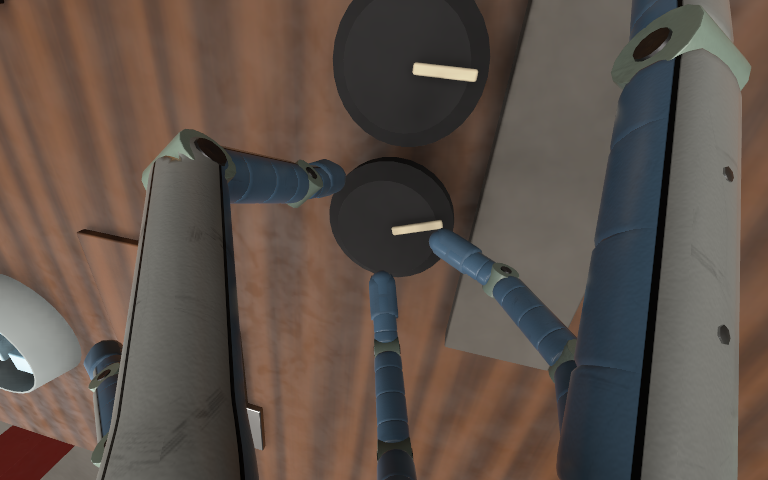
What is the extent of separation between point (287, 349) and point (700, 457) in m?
0.391

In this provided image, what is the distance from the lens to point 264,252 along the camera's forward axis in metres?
0.326

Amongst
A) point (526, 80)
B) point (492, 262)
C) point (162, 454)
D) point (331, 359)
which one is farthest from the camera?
point (331, 359)

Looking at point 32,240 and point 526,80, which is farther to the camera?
point 32,240

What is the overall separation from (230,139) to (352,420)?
0.346 meters

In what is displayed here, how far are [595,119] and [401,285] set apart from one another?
0.625ft

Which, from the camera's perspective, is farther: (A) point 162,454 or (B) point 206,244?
(B) point 206,244

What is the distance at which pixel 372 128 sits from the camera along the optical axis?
0.207 meters

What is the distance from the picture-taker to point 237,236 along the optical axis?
0.324 m

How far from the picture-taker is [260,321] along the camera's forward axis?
37.1cm

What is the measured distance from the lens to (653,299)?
0.038 meters

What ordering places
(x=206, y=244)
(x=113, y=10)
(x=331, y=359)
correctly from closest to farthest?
(x=206, y=244), (x=113, y=10), (x=331, y=359)

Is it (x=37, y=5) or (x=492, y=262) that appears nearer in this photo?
(x=492, y=262)

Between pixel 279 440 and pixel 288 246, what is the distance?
0.322 metres

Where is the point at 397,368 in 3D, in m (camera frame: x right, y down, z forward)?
(0.006, 0.062, 0.162)

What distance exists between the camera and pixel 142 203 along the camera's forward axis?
13.03 inches

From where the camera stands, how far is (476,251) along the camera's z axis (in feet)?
0.532

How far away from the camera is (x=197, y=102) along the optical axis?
270mm

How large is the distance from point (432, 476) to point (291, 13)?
20.25 inches

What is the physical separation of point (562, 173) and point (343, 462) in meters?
0.459

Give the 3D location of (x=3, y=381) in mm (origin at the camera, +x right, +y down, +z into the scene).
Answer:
(-544, 202, 484)

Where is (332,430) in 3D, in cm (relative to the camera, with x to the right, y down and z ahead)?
(-6.6, 24.5, 43.5)

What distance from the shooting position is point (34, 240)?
0.392 m
